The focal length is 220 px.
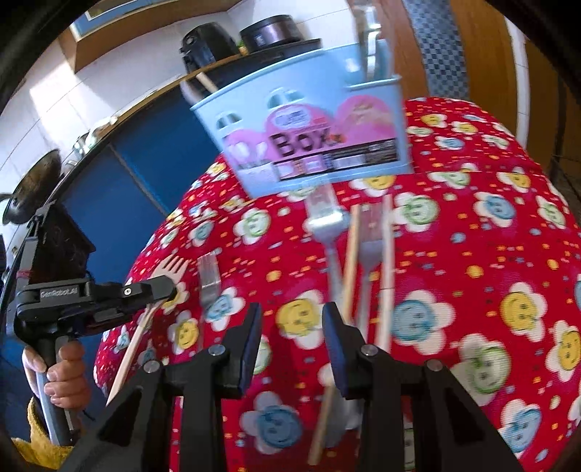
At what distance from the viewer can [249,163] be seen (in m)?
0.214

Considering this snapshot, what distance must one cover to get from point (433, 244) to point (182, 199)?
415 mm

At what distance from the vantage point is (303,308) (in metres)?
0.146

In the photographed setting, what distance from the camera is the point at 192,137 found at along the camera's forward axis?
1.895ft

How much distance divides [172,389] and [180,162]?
0.670m

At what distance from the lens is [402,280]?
0.421 ft

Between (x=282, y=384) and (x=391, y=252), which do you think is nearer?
(x=282, y=384)

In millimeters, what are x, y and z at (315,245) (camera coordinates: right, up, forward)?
(19, 6, 176)

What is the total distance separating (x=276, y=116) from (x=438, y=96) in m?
1.274

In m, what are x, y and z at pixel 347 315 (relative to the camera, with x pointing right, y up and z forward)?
(0.034, -0.038, 0.128)

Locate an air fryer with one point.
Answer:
[207,45]

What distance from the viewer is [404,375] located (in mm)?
65

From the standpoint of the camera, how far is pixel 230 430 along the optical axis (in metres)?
0.106

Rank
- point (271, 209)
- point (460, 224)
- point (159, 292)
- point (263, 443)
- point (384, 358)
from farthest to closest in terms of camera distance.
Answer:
point (271, 209)
point (159, 292)
point (460, 224)
point (263, 443)
point (384, 358)

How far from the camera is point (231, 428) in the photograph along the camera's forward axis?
107mm

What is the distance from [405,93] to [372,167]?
121.1 cm

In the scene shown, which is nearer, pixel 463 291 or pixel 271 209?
pixel 463 291

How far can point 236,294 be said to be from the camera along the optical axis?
0.577ft
